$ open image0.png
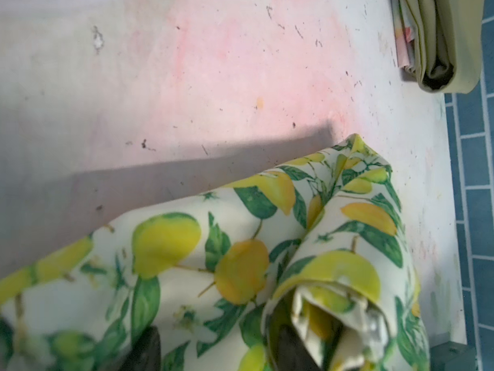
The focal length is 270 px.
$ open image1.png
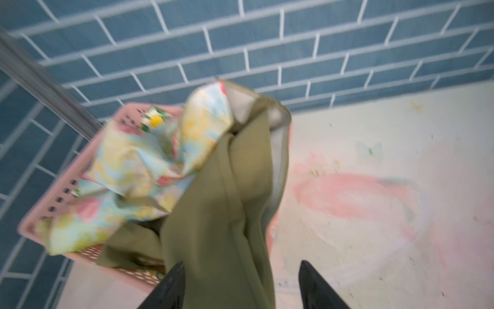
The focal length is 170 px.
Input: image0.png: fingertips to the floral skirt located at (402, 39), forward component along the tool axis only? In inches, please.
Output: 11.0
